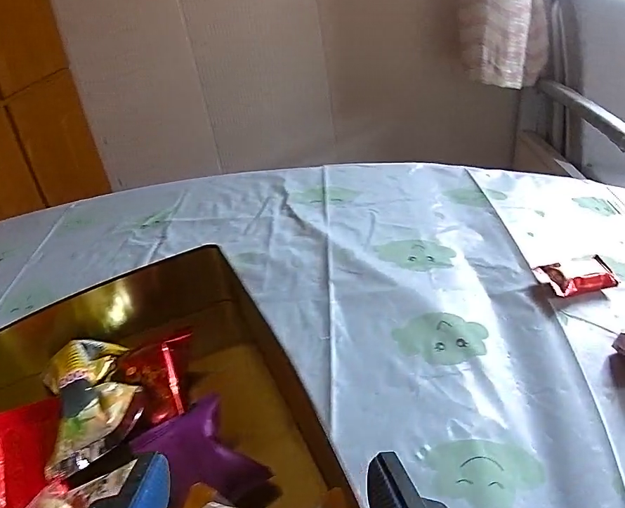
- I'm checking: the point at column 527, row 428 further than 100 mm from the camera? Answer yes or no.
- Yes.
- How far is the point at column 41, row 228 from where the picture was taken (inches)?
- Approximately 20.3 in.
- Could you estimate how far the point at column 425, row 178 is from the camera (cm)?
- Approximately 48.0 cm.
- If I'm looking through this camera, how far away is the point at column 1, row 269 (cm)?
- Approximately 44.6 cm.
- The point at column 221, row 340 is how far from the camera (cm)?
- Approximately 29.0 cm.
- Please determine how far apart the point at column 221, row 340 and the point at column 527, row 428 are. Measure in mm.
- Approximately 208 mm.
